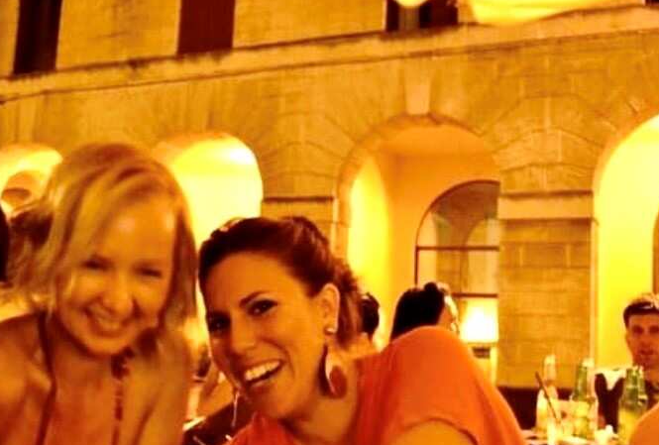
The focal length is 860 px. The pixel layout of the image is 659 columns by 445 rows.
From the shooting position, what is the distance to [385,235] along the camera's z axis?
12925 mm

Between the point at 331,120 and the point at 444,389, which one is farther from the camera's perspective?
the point at 331,120

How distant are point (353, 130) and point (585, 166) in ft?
9.25

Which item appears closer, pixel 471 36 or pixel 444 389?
pixel 444 389

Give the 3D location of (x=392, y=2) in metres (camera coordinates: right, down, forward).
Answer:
(0.81, -2.87, 11.35)

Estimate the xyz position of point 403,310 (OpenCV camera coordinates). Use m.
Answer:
(0.51, 0.62, 6.10)

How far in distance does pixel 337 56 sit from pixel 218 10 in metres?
2.15

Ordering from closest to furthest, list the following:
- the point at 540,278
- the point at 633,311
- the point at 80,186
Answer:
the point at 80,186
the point at 633,311
the point at 540,278

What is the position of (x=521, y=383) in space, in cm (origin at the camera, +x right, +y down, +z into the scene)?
(213, 179, 987)

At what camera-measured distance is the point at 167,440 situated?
2.11 meters

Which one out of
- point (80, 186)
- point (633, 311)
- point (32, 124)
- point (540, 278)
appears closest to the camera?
point (80, 186)

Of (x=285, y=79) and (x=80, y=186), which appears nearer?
(x=80, y=186)

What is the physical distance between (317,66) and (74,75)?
3.93 m

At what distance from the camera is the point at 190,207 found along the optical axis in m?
2.08

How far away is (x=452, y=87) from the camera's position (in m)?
10.7

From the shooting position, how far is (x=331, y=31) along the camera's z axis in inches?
446

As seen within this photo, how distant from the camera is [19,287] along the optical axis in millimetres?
1946

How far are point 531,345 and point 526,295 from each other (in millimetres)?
562

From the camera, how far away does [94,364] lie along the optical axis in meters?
2.01

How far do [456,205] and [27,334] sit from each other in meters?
11.6

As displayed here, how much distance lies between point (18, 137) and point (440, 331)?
39.6 feet

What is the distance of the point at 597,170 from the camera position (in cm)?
1008

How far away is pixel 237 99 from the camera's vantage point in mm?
11691
